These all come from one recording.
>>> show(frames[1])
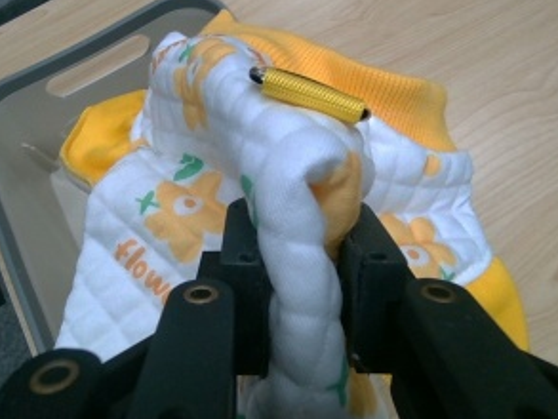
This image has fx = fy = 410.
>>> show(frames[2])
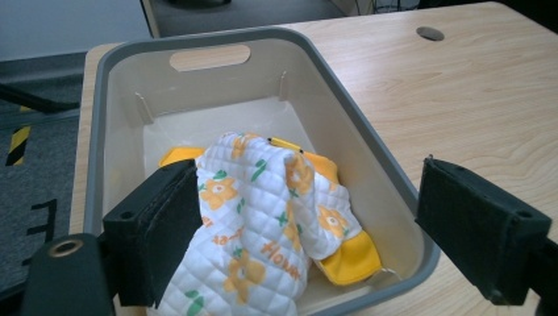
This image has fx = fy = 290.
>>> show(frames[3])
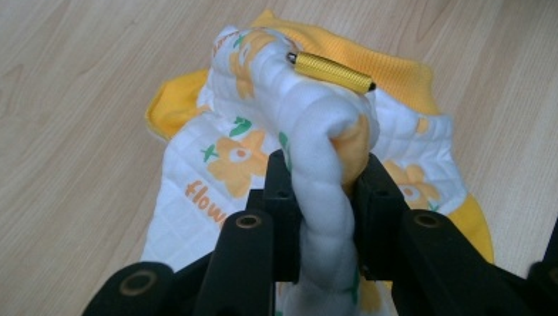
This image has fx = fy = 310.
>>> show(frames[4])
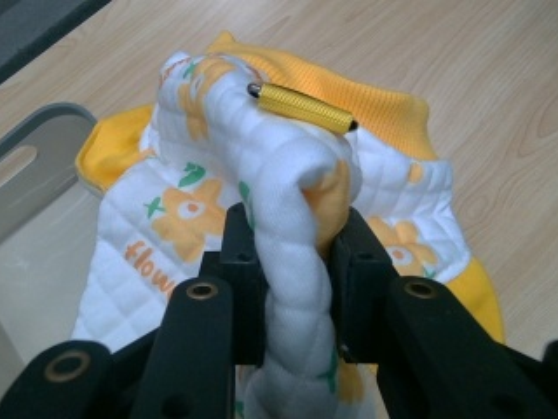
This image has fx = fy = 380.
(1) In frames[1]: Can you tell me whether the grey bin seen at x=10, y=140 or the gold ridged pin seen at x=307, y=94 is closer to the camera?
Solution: The gold ridged pin
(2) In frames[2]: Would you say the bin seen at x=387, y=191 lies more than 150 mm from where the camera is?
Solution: Yep
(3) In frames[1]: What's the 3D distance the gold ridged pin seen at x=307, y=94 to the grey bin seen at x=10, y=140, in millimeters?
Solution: 287 mm
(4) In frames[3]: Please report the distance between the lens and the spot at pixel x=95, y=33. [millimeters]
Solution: 253 mm
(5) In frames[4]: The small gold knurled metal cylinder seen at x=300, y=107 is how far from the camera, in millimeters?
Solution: 85 mm
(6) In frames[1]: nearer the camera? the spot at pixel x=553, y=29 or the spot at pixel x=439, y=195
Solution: The spot at pixel x=439, y=195
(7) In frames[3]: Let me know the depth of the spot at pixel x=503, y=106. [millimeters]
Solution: 217 mm
